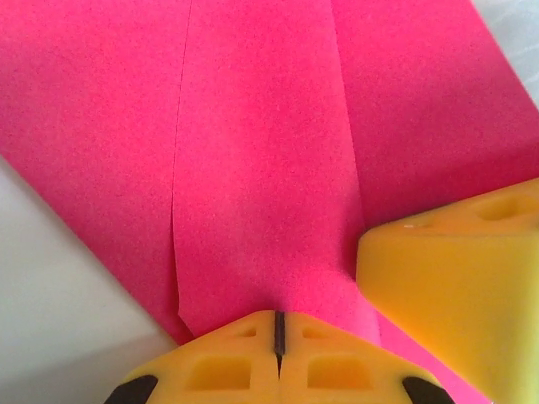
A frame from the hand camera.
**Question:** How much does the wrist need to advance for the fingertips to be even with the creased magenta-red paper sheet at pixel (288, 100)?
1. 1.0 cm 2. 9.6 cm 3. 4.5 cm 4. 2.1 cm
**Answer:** 4

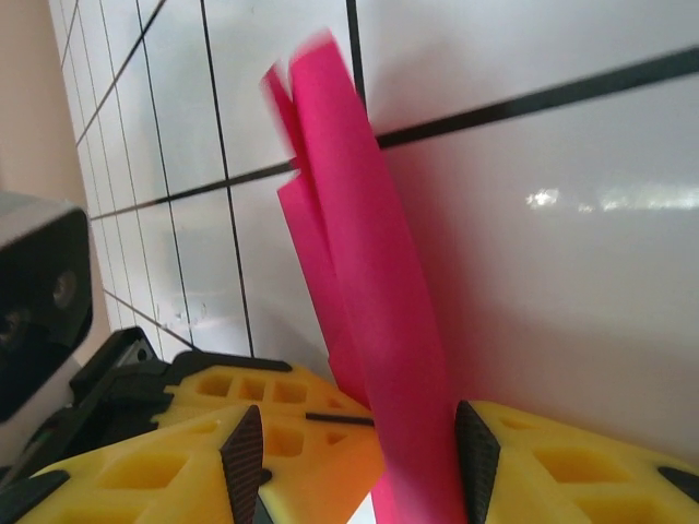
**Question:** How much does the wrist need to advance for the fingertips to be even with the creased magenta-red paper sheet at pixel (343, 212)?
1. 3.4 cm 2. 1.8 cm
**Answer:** 2

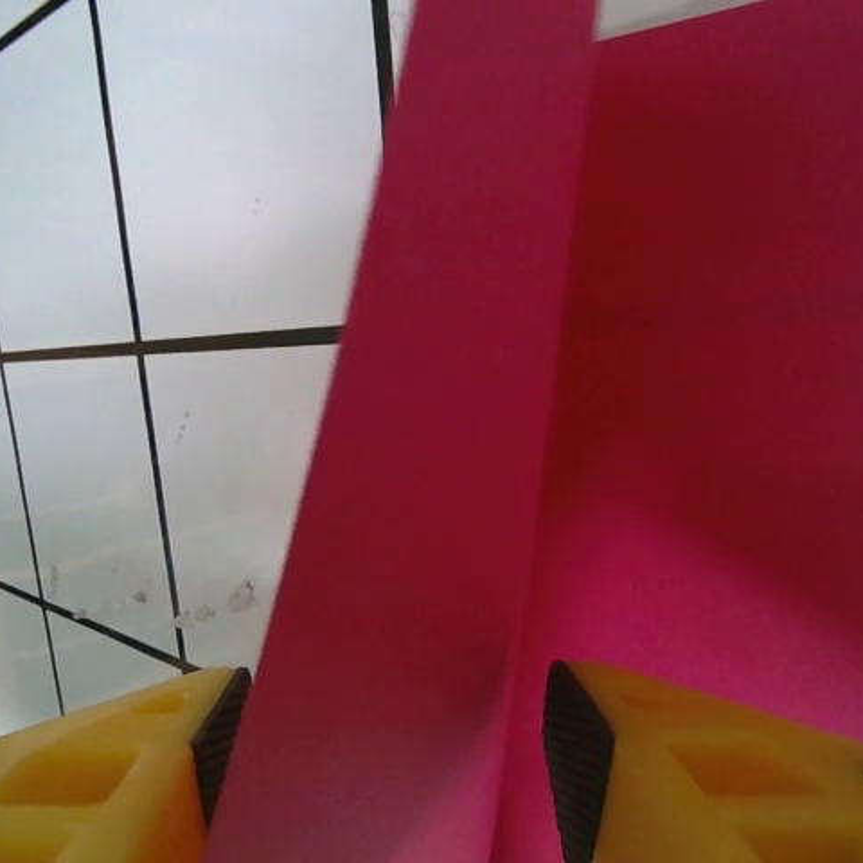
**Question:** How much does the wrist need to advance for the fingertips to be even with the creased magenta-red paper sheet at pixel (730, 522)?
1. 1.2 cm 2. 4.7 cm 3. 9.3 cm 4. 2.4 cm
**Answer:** 4

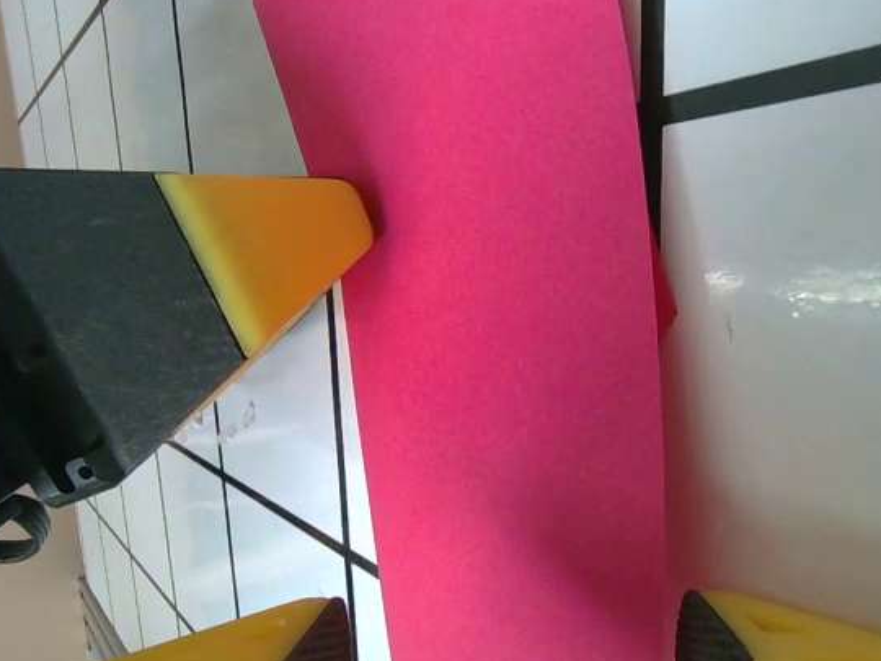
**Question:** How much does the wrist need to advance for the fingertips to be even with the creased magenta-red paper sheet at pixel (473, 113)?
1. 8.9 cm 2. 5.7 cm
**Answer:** 2

